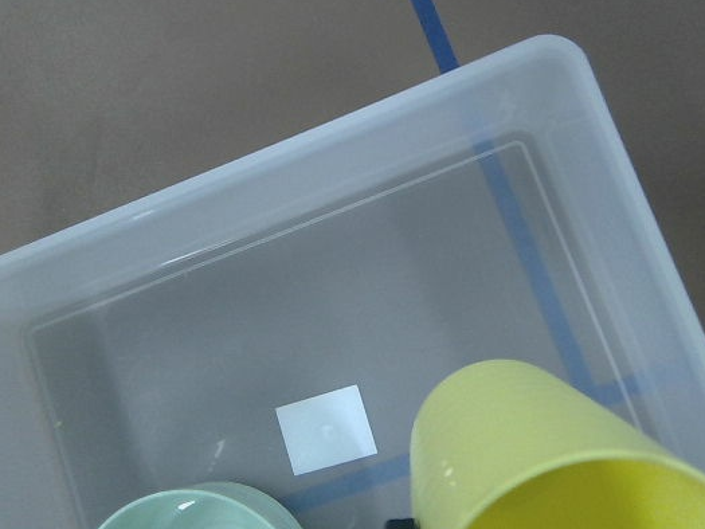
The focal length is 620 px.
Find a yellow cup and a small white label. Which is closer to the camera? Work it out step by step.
Yellow cup: pixel (517, 459), depth ≈ 13.9 cm
Small white label: pixel (326, 431), depth ≈ 31.4 cm
Depths: 13.9 < 31.4
Closer: yellow cup
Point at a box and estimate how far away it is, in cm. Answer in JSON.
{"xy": [461, 223], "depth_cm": 31.2}
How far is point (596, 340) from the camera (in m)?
0.299
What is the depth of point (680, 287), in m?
0.202
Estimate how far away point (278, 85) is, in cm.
33.3
